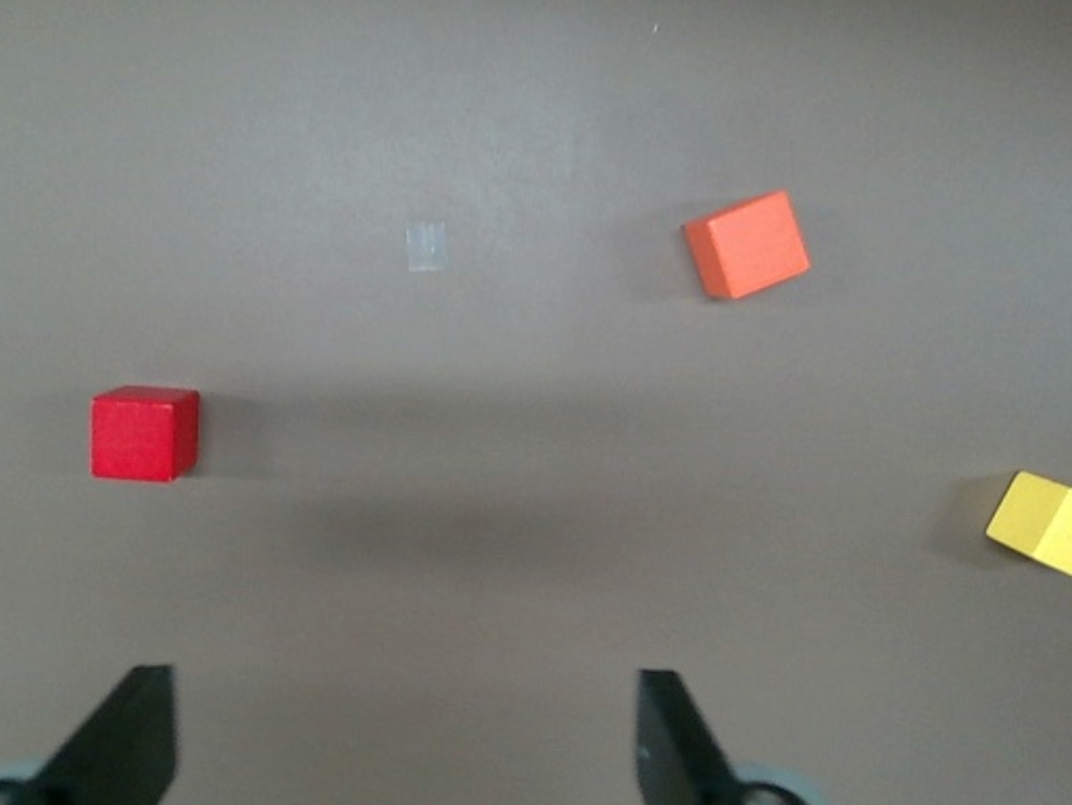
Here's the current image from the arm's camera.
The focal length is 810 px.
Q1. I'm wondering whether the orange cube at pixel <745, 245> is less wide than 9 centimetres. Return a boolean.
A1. True

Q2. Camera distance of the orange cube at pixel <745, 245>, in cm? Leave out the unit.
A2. 47.1

